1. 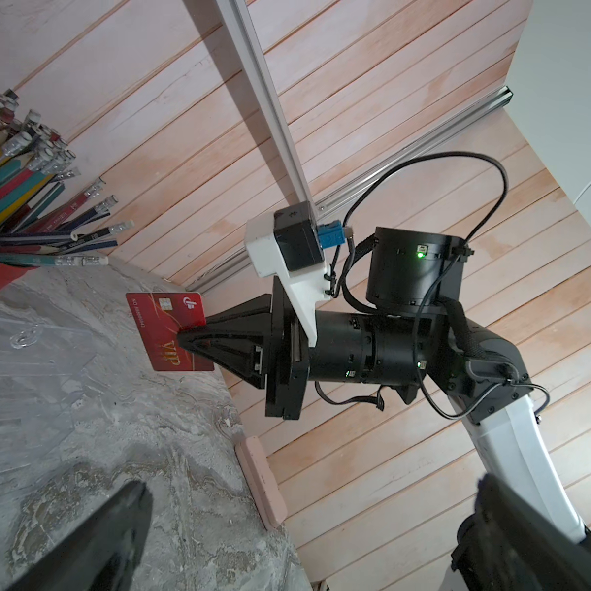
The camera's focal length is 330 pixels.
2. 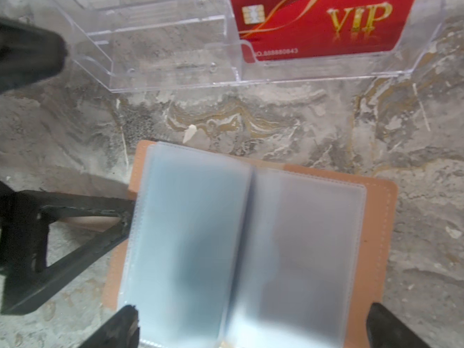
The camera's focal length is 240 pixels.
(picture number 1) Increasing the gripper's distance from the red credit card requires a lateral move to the right.
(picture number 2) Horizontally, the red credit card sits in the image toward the right.
